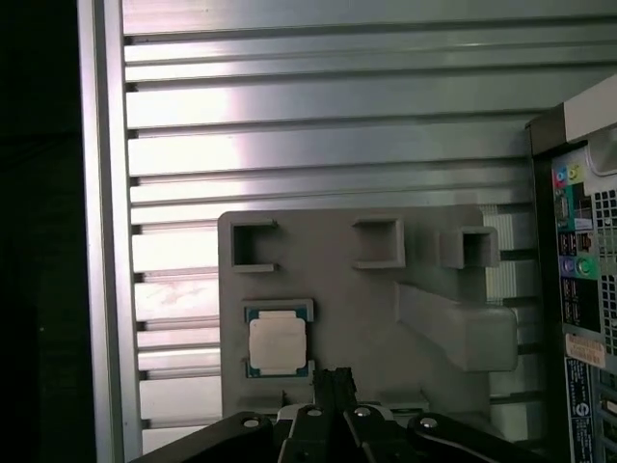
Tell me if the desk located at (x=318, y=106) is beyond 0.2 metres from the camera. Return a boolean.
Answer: true
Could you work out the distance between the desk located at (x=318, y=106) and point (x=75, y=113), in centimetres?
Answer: roughly 109.5 centimetres
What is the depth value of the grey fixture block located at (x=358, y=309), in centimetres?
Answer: roughly 30.9 centimetres
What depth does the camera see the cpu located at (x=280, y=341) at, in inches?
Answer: roughly 11.5 inches
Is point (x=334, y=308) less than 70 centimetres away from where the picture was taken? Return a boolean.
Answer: true
